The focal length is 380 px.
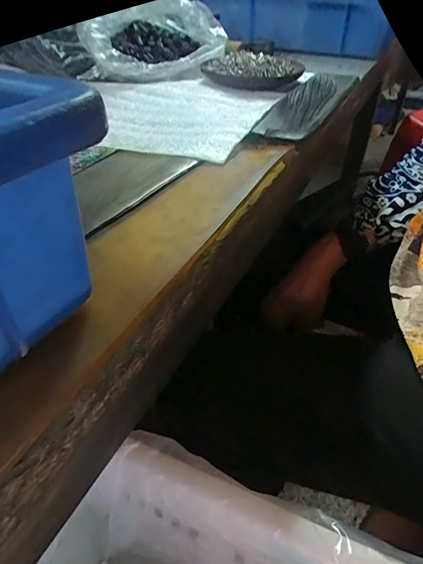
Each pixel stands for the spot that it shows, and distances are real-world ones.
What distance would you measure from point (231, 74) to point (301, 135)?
17.2 centimetres

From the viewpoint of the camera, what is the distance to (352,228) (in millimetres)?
411

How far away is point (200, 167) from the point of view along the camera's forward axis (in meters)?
0.24

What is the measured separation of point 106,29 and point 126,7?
0.220ft

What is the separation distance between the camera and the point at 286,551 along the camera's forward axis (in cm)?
19.4

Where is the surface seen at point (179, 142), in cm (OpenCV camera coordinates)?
(-2.4, -10.3, 27.8)

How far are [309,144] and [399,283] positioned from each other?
5.95 inches

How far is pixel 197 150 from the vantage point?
263 millimetres

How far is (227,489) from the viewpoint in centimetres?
20.7

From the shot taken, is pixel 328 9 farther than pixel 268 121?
Yes

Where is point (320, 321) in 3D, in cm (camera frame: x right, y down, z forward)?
(12.1, 4.4, 41.6)

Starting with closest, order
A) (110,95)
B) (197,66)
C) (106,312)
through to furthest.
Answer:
(106,312)
(110,95)
(197,66)

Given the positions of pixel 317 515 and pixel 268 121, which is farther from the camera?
pixel 268 121

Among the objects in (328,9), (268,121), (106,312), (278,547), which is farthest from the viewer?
(328,9)

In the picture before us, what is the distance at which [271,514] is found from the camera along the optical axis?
20.0 cm

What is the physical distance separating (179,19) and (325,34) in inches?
8.92

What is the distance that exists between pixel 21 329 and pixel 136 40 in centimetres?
50.5

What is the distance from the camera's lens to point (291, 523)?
198 millimetres

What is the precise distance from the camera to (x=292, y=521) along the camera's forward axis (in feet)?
0.65

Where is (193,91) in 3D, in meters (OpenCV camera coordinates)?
(-0.019, -0.203, 0.400)

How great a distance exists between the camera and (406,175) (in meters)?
0.41

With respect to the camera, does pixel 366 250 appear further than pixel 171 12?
No

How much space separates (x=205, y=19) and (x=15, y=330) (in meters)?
0.55
